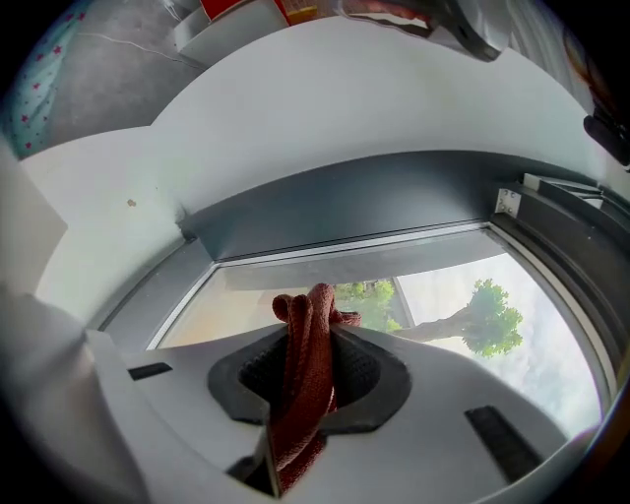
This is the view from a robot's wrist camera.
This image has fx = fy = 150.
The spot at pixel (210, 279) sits 27.9 cm from the camera.
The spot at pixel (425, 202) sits 18.6 cm from the camera.
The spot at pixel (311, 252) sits 25.4 cm from the camera.
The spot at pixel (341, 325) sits 9.7 cm from the camera.
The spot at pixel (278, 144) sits 20.4 cm from the camera.
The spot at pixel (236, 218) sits 24.1 cm from the camera.
